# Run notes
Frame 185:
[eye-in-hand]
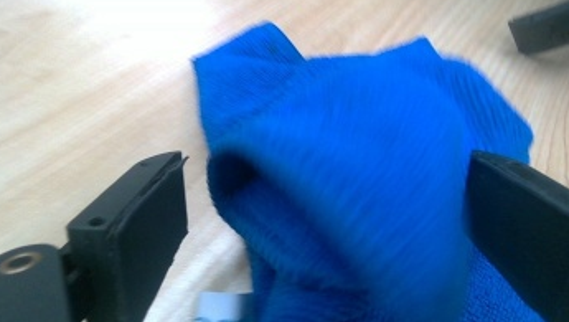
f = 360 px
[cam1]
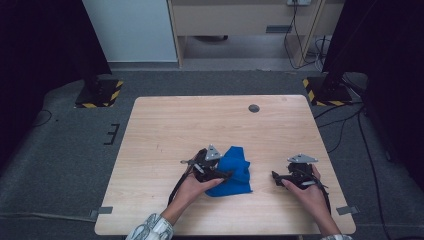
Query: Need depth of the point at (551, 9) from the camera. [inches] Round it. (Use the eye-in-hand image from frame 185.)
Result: Relative to the camera, the point at (551, 9) sits at a depth of 7 inches.
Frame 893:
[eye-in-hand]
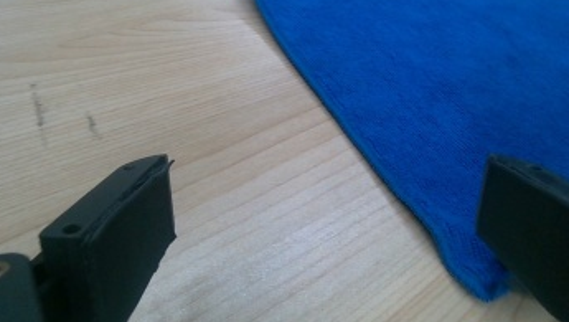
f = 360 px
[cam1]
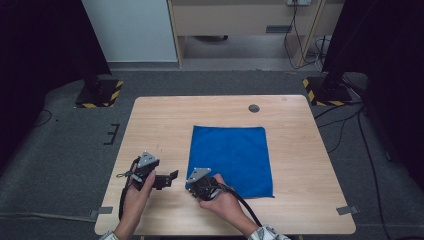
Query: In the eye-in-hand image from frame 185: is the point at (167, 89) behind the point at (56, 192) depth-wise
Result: Yep.
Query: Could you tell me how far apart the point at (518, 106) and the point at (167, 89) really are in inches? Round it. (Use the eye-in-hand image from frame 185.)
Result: The estimated distance from the point at (167, 89) to the point at (518, 106) is 7 inches.
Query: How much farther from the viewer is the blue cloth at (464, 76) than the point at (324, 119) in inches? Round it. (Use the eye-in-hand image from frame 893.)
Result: With the point at (324, 119) set to zero depth, the blue cloth at (464, 76) sits at 1 inch.
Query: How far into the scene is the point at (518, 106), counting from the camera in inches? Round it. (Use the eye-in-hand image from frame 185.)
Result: The photo places the point at (518, 106) at a depth of 7 inches.
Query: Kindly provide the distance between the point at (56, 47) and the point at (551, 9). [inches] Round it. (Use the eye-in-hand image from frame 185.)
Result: The point at (551, 9) lies at a distance from the point at (56, 47) of about 10 inches.
